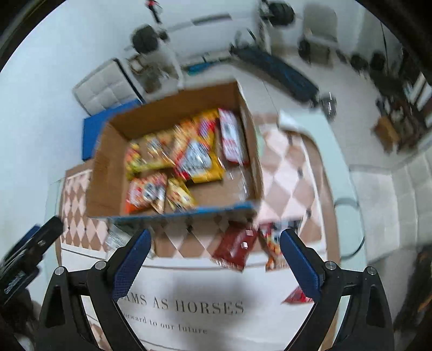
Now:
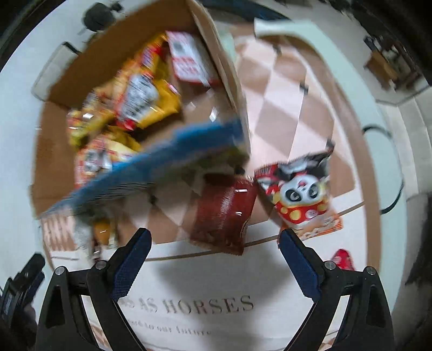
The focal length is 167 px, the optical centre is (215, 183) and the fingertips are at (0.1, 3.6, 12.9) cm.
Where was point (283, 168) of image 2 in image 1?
[276, 224]
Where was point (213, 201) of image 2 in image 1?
[231, 237]
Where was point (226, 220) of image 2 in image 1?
[236, 249]
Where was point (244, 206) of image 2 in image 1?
[249, 242]
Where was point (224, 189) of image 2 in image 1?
[239, 231]
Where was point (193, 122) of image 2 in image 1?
[228, 187]
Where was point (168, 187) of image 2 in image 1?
[202, 223]
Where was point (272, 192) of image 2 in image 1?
[267, 235]
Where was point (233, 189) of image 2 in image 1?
[244, 231]
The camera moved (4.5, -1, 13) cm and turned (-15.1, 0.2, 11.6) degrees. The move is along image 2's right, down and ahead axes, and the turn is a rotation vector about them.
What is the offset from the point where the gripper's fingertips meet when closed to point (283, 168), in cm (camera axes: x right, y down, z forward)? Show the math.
In image 1: (276, 224)
Lens distortion: small
Without the rotation = (276, 224) rotated by (15.1, -0.2, -11.6) degrees = (277, 167)
Shift in x = 277 - 283 = -6 px, too small to triangulate
Estimated depth ≈ 16.5 cm
Right of the camera ≈ 7.2 cm
Down from the camera ≈ -1.6 cm
From the fingertips = (right, down, depth) - fingertips = (7.2, -1.6, 16.5) - (0.1, 3.6, 12.9) = (7.1, -5.2, 3.6) cm
Between the fingers? no
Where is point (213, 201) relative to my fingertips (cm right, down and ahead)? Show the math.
In image 1: (231, 237)
Lens distortion: too large to triangulate
Estimated depth ≈ 19.8 cm
Right of the camera = (x - centre x) × depth / focal length = (213 - 215) × 19.8 / 167 = -0.2 cm
Down from the camera = (y - centre y) × depth / focal length = (201 - 183) × 19.8 / 167 = 2.1 cm
From the fingertips = (right, down, depth) - fingertips = (-0.2, 2.1, 19.8) - (0.1, 3.6, 12.9) = (-0.3, -1.5, 6.9) cm
Between the fingers? no
